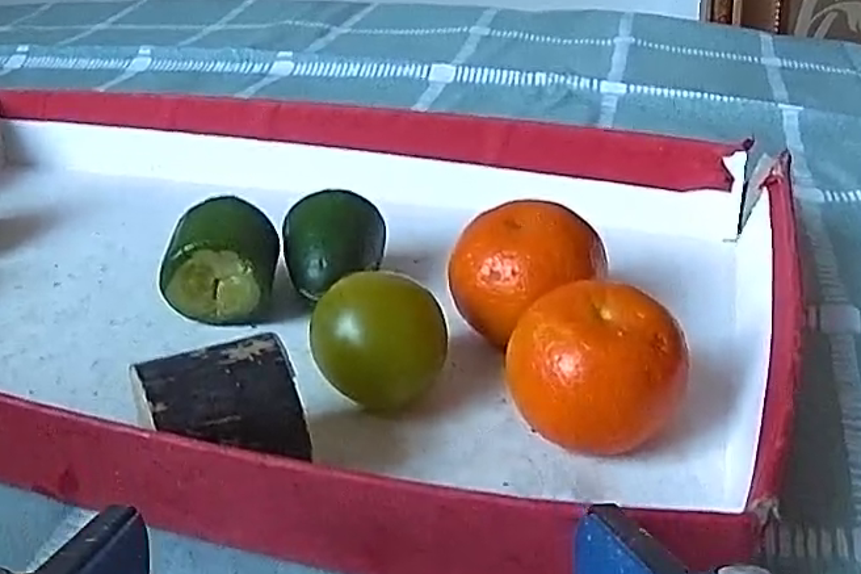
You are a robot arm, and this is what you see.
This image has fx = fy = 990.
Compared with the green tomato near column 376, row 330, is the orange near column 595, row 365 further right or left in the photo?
right
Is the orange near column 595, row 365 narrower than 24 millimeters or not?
no
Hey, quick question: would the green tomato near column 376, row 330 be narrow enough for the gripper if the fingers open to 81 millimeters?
yes
